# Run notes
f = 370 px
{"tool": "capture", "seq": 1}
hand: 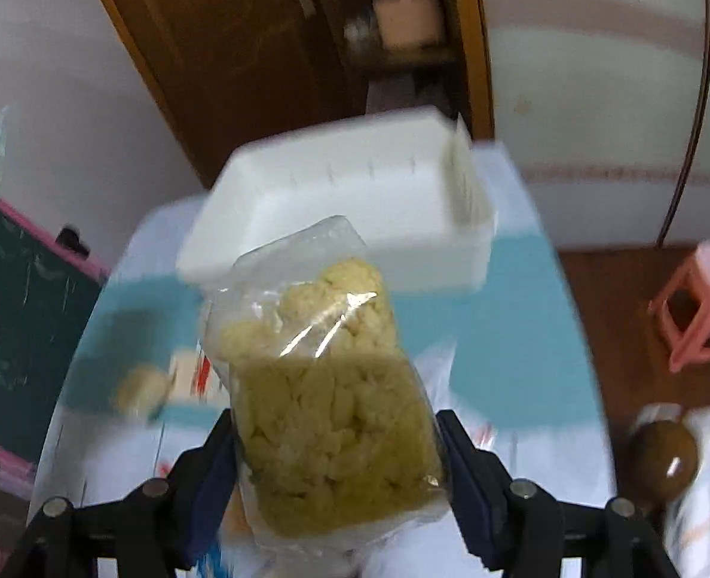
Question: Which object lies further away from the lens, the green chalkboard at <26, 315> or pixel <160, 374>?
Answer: green chalkboard at <26, 315>

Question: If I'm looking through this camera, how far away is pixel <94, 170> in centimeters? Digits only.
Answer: 104.4

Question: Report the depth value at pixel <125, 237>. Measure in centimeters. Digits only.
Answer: 121.0

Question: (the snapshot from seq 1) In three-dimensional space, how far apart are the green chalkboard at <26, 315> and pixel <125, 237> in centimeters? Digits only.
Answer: 72.1

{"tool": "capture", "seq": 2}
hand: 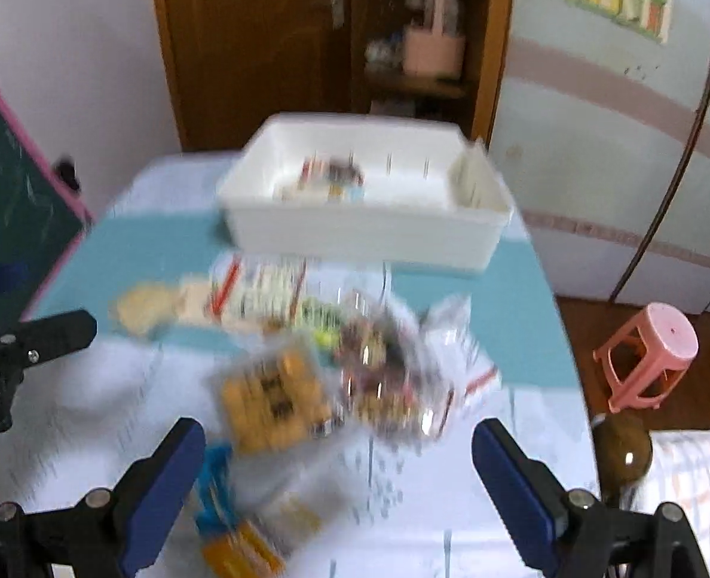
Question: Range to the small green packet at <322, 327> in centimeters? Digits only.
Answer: 33.0

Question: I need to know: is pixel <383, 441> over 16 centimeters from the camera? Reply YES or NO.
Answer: YES

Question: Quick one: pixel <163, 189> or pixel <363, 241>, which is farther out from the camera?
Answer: pixel <163, 189>

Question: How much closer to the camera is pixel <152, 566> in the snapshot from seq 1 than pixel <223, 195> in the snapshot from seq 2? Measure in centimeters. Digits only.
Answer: 33.5

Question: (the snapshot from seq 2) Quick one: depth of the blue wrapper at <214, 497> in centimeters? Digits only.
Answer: 21.0

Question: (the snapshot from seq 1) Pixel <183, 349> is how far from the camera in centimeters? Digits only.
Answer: 37.2

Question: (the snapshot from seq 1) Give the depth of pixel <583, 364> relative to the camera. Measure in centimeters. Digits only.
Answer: 27.4

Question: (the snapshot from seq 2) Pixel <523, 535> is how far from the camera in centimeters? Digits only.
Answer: 6.8

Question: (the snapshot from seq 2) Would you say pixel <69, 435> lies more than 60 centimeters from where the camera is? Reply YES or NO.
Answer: NO

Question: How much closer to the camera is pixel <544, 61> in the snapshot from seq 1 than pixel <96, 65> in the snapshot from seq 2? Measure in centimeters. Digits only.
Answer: 19.0

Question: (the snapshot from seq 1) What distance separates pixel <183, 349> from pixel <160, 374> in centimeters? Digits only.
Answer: 4.4

